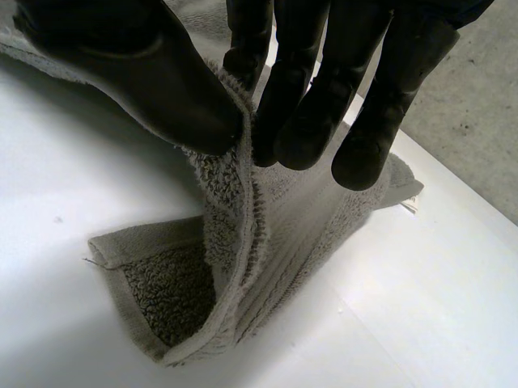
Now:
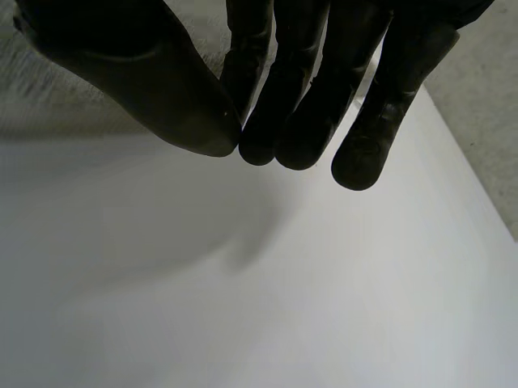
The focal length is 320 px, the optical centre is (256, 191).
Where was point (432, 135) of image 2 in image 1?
[490, 222]
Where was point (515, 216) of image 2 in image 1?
out of view
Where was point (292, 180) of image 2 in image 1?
[416, 307]
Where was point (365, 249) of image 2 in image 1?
[505, 365]
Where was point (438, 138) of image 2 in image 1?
[495, 224]
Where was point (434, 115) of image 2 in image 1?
[480, 202]
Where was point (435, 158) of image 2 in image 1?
[505, 245]
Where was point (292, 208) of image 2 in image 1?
[429, 335]
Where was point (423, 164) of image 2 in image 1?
[500, 255]
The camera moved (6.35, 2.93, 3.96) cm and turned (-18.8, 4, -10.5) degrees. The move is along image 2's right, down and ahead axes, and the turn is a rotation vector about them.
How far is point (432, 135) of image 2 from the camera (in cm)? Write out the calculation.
In image 1: (490, 222)
Lens distortion: small
Without the rotation = (490, 222) rotated by (18.8, -4, 10.5) degrees = (458, 156)
Shift in x = 458 − 432 = 26 px
Pixels from centre = 458 − 256 = 202 px
Depth = (focal length × move right − pixels from centre × move ahead) ÷ shift = (320 × 6.35 − 202 × 3.96) ÷ 26 = (2032 − 799.92) ÷ 26 = 1232.08 ÷ 26 = 47.4 cm
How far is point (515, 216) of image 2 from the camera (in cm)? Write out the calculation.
In image 1: out of view, so can't triangulate
Estimated depth ≈ 53.7 cm
